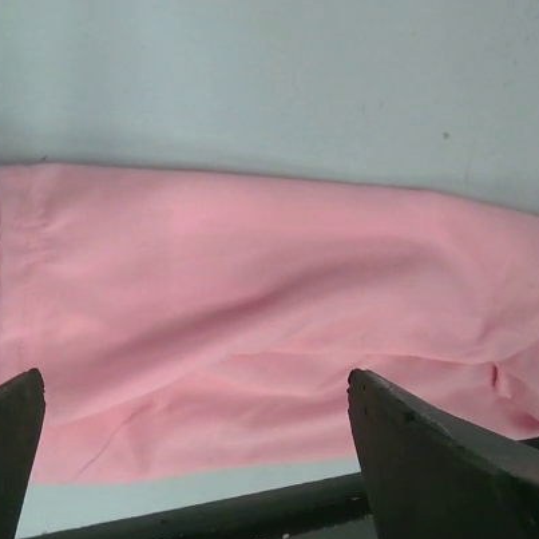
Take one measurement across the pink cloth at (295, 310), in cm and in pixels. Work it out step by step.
True size ≈ 18.5 cm
Endpoints: (295, 181), (295, 460)
Size in the image = 460 − 181 = 279 px
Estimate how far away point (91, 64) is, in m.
0.247
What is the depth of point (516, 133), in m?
0.362
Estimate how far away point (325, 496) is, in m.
0.400
